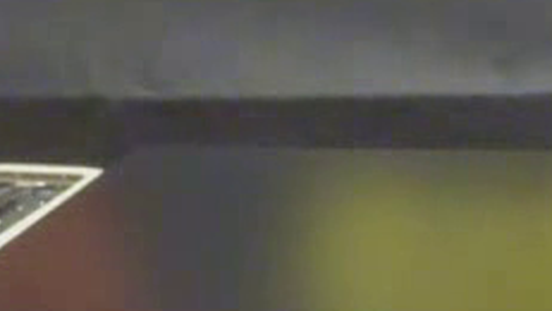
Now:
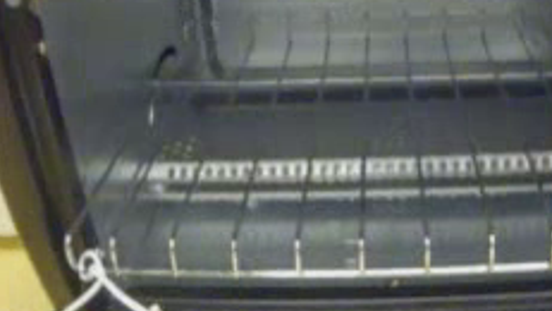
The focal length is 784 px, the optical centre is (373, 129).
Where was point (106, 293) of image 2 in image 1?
out of view
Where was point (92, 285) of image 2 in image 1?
out of view
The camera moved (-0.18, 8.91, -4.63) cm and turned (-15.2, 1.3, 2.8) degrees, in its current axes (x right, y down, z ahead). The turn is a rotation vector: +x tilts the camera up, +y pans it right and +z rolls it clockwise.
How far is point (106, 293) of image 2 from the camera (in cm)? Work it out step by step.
Same point in image 1: out of view, so can't triangulate
Estimated depth ≈ 28.3 cm
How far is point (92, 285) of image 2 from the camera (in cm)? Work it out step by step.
Same point in image 1: out of view, so can't triangulate
Estimated depth ≈ 28.1 cm
